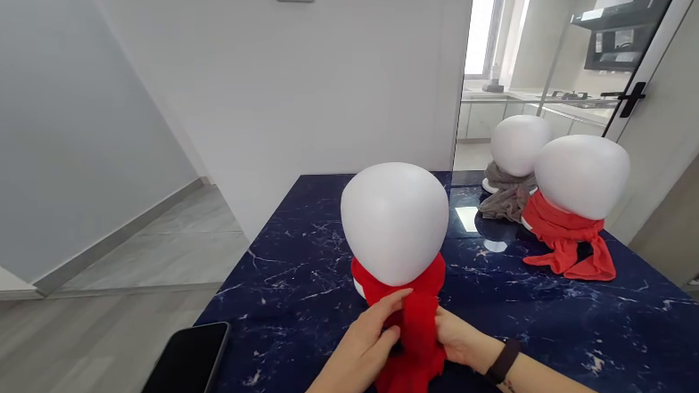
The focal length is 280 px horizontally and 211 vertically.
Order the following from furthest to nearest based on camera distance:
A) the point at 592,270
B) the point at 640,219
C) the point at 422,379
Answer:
the point at 640,219
the point at 592,270
the point at 422,379

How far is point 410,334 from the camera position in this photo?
338 millimetres

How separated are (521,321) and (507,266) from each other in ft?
0.436

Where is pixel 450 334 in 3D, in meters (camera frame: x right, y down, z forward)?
(0.128, 0.233, 0.342)

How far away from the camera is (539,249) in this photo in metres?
0.517

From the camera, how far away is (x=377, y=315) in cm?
31.9

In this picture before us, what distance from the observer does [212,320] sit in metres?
0.511

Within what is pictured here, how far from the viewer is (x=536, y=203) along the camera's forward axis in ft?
1.775

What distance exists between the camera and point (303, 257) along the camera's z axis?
61.0 cm

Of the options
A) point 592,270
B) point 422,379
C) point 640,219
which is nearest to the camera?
point 422,379

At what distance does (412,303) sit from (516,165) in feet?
1.717

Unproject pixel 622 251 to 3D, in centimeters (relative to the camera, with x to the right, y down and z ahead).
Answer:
(57.4, 15.9, 48.0)

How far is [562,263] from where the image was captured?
45.2 centimetres

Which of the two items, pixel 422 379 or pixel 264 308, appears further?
pixel 264 308

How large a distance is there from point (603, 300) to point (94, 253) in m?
2.628

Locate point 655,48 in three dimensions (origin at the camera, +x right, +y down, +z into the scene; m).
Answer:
(1.066, -0.700, 0.732)

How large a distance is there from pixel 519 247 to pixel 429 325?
0.331 metres

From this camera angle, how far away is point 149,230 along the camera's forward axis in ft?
7.305

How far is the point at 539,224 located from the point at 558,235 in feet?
0.149

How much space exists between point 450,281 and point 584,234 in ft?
1.008

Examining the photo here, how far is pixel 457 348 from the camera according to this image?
1.095 feet

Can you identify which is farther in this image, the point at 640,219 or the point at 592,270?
the point at 640,219
